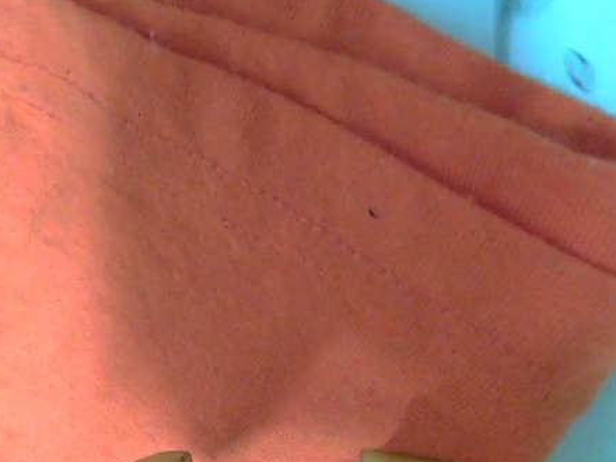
Where along the depth axis is the spot at pixel (347, 60), counting from the camera? Round it. Spell it out.

seven centimetres

How far into the scene is the spot at pixel (541, 49), counting from the camera? Round it. Spell it out.

seven centimetres

The spot at pixel (193, 128) — depth? Round it. Spell it out.

eight centimetres

Estimate how far from the lens the spot at pixel (294, 370) is. Round it. Spell it out.

nine centimetres

What is the direct line distance between the spot at pixel (574, 283) and the spot at pixel (347, 60)? Round it. Spell it out.

four centimetres

